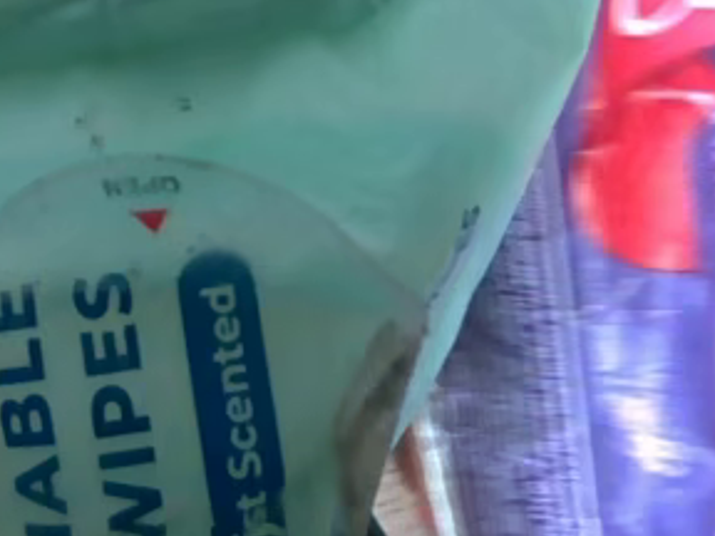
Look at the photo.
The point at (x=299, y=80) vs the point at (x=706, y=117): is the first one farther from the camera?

No

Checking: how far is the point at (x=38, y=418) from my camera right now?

The camera is 6.0 cm from the point at (x=38, y=418).

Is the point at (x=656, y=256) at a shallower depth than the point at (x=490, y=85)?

No

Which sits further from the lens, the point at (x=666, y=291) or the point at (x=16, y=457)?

I'd go with the point at (x=666, y=291).

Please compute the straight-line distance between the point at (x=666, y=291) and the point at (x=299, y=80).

My estimate is 7.9 cm.

